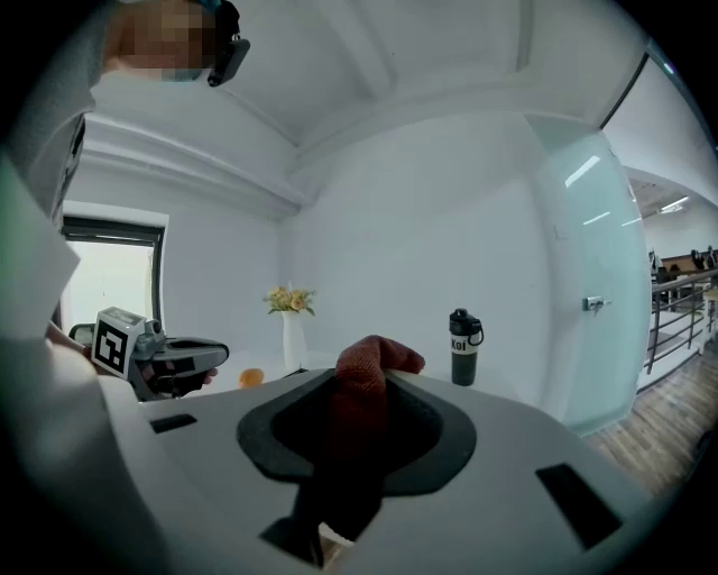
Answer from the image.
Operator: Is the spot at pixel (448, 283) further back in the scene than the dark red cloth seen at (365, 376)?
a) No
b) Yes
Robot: b) Yes
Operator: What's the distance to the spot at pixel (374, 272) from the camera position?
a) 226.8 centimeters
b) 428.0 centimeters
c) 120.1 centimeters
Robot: c) 120.1 centimeters
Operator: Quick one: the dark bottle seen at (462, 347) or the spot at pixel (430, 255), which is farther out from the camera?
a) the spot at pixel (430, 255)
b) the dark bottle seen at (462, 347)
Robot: a) the spot at pixel (430, 255)
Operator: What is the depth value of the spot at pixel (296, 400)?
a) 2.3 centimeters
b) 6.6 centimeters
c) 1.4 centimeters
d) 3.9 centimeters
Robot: b) 6.6 centimeters
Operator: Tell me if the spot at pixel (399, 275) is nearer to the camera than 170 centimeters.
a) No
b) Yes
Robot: b) Yes
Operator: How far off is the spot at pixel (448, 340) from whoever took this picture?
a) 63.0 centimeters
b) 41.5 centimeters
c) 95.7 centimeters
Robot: c) 95.7 centimeters
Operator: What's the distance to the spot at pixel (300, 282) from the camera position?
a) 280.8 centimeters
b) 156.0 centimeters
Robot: b) 156.0 centimeters
